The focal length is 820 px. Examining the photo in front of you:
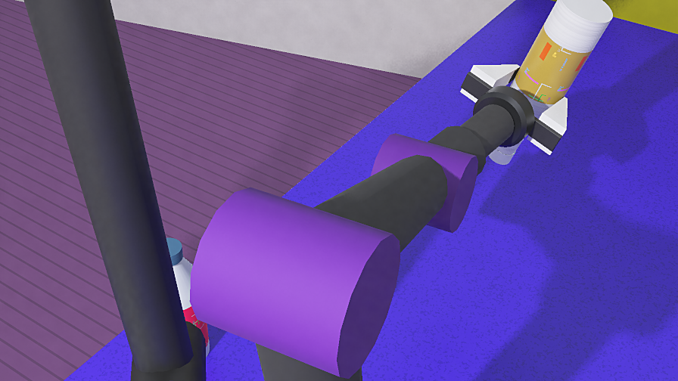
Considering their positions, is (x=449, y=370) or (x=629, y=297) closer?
(x=449, y=370)

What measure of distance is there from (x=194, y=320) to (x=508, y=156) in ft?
1.416

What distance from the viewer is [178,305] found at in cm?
59.4

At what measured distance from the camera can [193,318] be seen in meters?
0.862

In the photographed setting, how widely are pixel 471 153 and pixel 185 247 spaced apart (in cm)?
168.8

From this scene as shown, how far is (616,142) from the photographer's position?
1267 millimetres

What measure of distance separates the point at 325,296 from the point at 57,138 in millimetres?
2613

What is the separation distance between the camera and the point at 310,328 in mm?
380

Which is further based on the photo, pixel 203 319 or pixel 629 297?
pixel 629 297

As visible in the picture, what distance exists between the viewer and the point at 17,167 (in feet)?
8.736

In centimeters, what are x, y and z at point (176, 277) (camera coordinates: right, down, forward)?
(-16.6, 8.9, 83.2)

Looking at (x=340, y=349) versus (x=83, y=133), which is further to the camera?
(x=83, y=133)

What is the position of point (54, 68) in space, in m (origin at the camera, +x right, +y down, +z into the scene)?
(-0.158, -0.068, 0.453)

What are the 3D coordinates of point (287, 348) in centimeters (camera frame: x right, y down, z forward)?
(-2.5, 7.7, 39.7)

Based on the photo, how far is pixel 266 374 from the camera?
45.6cm

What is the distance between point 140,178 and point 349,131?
2364 mm

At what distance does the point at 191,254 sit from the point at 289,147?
1.980ft

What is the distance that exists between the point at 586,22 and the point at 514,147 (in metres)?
0.199

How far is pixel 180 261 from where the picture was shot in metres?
0.831

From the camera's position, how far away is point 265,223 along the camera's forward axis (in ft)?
1.311

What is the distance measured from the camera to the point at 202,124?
2.881 metres

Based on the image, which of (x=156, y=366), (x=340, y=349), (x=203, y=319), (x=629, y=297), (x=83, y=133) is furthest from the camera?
(x=629, y=297)

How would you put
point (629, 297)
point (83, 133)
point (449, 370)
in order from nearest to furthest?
1. point (83, 133)
2. point (449, 370)
3. point (629, 297)
